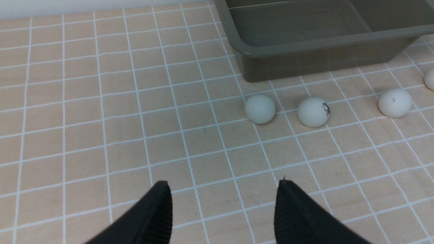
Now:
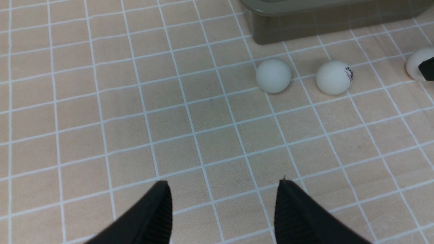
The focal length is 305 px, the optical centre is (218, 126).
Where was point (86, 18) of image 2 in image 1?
[96, 55]
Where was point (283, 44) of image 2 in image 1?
[269, 82]
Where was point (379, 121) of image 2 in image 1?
[355, 151]
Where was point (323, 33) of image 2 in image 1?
[305, 74]
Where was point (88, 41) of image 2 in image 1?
[97, 75]
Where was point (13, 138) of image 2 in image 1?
[23, 157]
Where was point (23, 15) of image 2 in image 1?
[41, 51]
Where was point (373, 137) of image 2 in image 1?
[349, 165]
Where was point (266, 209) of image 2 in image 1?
[252, 228]
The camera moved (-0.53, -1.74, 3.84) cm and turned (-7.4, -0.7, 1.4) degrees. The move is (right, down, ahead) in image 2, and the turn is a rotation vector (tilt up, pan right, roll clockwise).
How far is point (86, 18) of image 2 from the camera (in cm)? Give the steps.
Match in image 1: (96, 55)
Lens distortion: small
Corrected for the turn = (96, 55) rotated by (7.4, 0.7, -1.4) degrees = (93, 16)
Shift in x = 93 - 86 = 7 px, too small to triangulate
Depth ≈ 39.9 cm
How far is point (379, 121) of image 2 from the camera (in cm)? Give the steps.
Match in image 1: (355, 151)
Lens distortion: small
Corrected for the turn = (355, 151) rotated by (7.4, 0.7, -1.4) degrees = (359, 108)
Shift in x = 359 - 379 = -20 px
Pixels from centre = 359 - 218 = 141 px
Depth = (focal length × move right - pixels from centre × move ahead) / shift = (305 × (-0.53) - 141 × 3.84) / (-20) = (-161.65 - 541.44) / (-20) = -703.09 / (-20) = 35.2 cm
